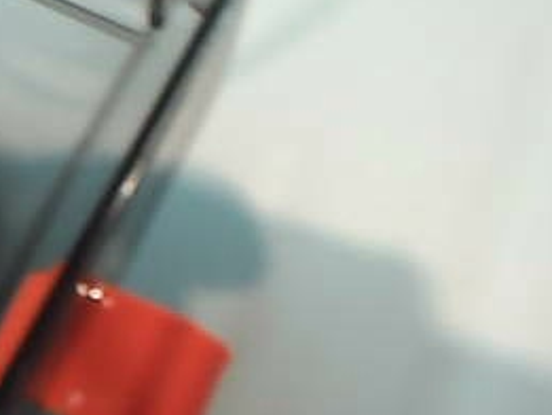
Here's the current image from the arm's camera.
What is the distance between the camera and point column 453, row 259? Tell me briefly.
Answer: About 0.206 meters.
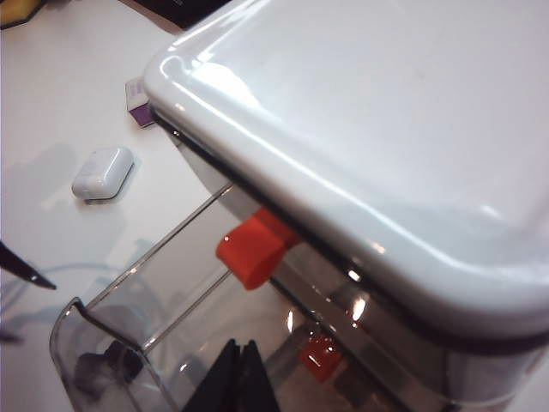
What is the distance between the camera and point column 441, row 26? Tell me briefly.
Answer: About 0.099 meters.
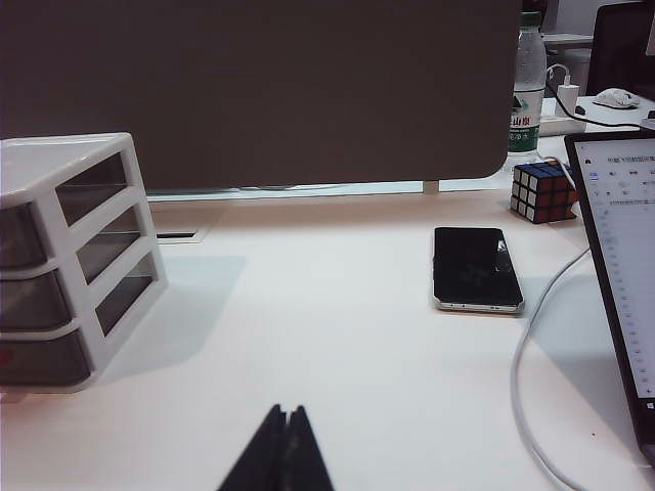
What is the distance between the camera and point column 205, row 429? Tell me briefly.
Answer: About 0.314 meters.
